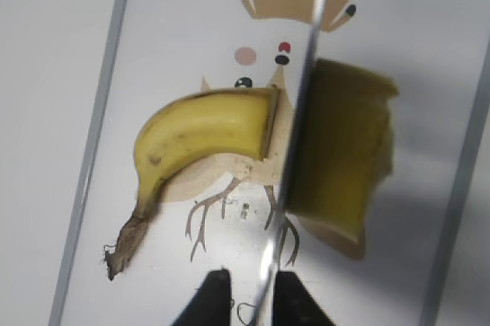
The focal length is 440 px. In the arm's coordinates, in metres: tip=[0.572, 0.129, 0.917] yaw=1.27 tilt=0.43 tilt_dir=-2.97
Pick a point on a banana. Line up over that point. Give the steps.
Banana: at (200, 125)
Going straight down, the gripper lands at: (296, 248)
Offset right in the picture ≈ -0.048 m
Offset up in the picture ≈ 0.068 m
Picture right, in the arm's axes = (cos(yaw), sin(yaw)) = (cos(1.27), sin(1.27)) = (0.296, 0.955)
Picture up, in the arm's axes = (-sin(yaw), cos(yaw)) = (-0.955, 0.296)
Move = offset right × picture right + offset up × picture up = -0.048 × (0.296, 0.955) + 0.068 × (-0.955, 0.296) = (-0.079, -0.026) m
Target = tip + move = (0.572, 0.129) + (-0.079, -0.026) = (0.493, 0.103) m
Distance to move = √((-0.079)² + (-0.026)²) = 0.083 m
Lined up to begin with (within 0.02 m)? 0.083 ≥ 0.02, so no
